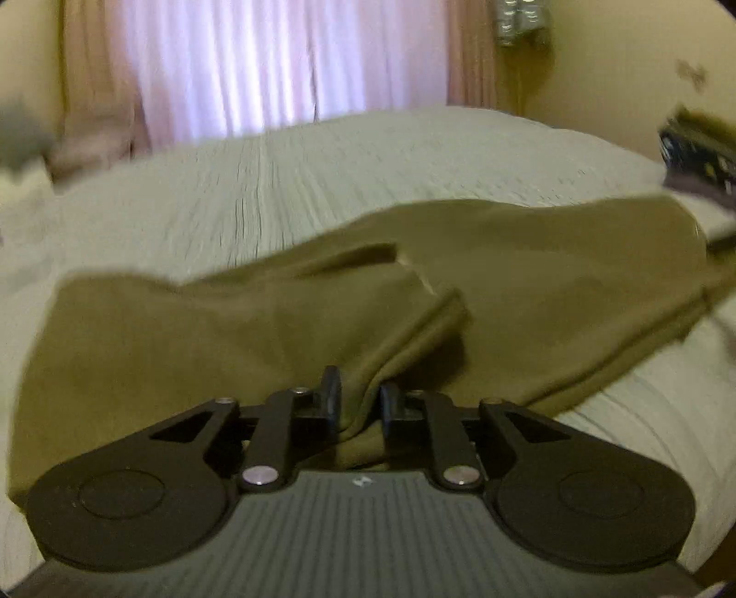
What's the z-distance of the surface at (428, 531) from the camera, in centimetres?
4.5
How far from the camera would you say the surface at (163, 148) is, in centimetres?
150.3
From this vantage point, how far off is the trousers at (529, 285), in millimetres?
179
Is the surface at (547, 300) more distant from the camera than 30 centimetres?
No
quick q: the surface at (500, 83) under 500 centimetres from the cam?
Yes
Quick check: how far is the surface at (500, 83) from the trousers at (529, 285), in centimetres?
229.4
